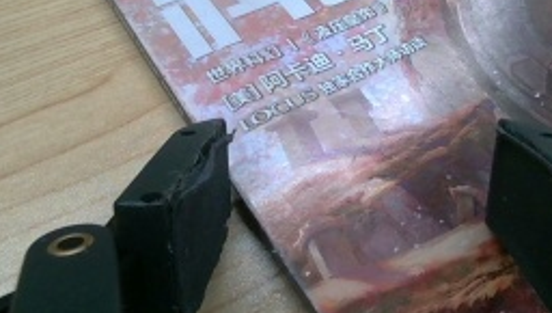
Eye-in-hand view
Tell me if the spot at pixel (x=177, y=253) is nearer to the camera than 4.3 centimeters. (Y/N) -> N.
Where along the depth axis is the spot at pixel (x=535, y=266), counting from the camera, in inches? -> Roughly 2.9 inches.
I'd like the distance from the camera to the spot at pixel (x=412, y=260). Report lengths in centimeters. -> About 9.7 centimeters.
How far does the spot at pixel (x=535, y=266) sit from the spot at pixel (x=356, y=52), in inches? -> Around 2.9 inches, point to point.
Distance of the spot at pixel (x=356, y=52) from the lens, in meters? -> Roughly 0.128 meters from the viewpoint.
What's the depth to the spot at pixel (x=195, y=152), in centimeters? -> Looks like 8.2 centimeters.
